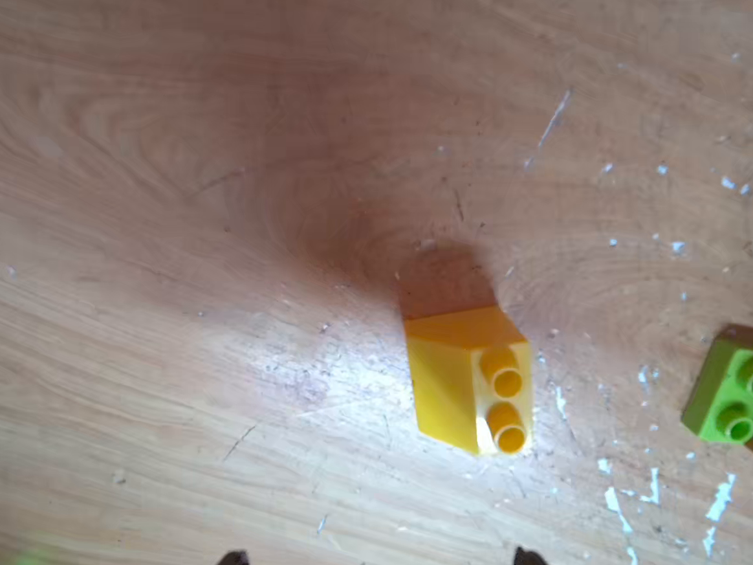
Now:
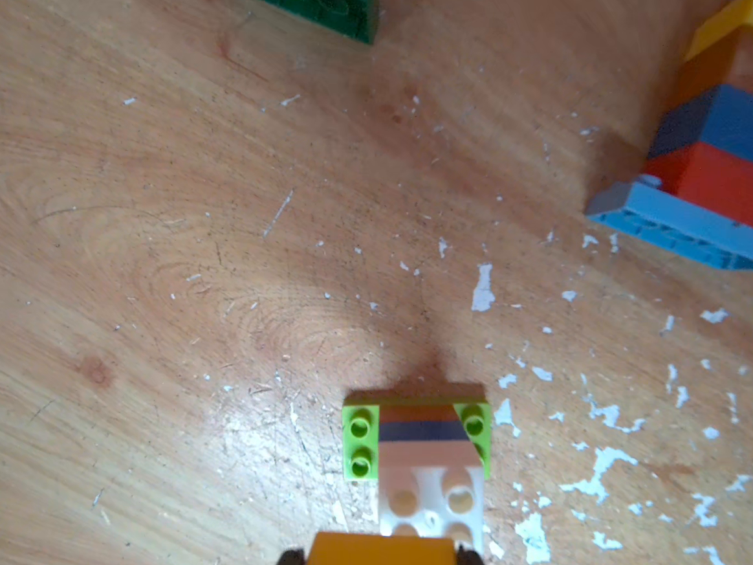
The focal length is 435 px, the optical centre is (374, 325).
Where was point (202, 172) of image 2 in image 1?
[432, 81]
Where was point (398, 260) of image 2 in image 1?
[720, 175]
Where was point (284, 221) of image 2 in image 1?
[557, 141]
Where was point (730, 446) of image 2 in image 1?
out of view
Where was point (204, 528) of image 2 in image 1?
[449, 537]
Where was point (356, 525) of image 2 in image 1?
[631, 508]
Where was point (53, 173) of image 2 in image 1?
[204, 121]
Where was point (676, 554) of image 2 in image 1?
out of view
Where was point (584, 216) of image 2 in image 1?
out of view
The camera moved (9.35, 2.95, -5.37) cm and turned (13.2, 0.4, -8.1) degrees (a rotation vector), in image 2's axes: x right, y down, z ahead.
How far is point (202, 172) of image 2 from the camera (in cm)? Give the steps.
Match in image 1: (432, 81)
Lens distortion: small, but non-square pixels can throw off triangulation
Depth by eye ≈ 18.3 cm
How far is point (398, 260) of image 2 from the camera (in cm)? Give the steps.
Match in image 1: (720, 175)
Lens distortion: small, but non-square pixels can throw off triangulation
Depth by eye ≈ 18.7 cm
